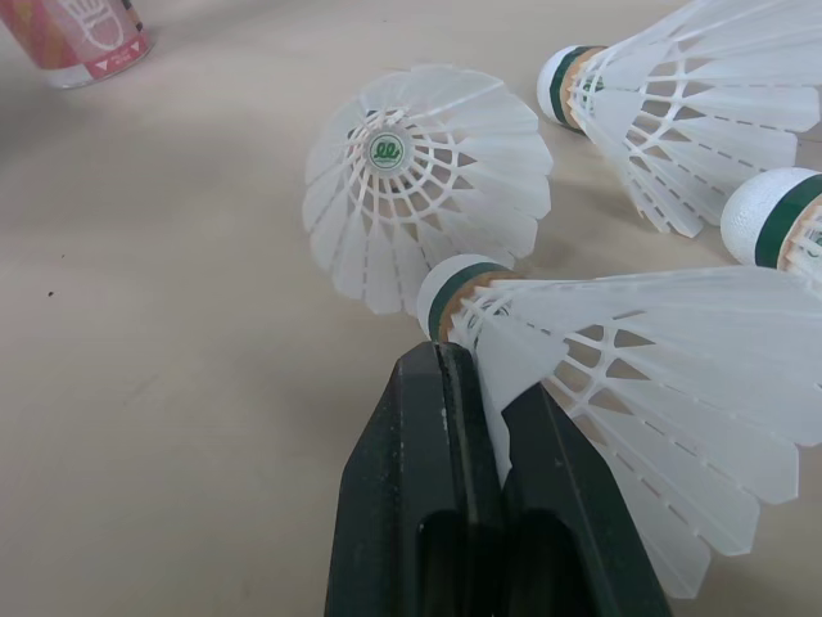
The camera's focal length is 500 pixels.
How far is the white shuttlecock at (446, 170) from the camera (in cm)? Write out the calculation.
Real span ≈ 7.0 cm
Endpoints: (310, 238), (537, 126)
Apparent span = sqrt((537 - 310)^2 + (238 - 126)^2) = 253 px
Distance from the camera = focal length * real span / apparent span = 500 * 7.0 / 253 = 13.8 cm
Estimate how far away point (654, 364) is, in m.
0.089
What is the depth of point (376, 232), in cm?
14.4
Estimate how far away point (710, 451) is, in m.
0.083
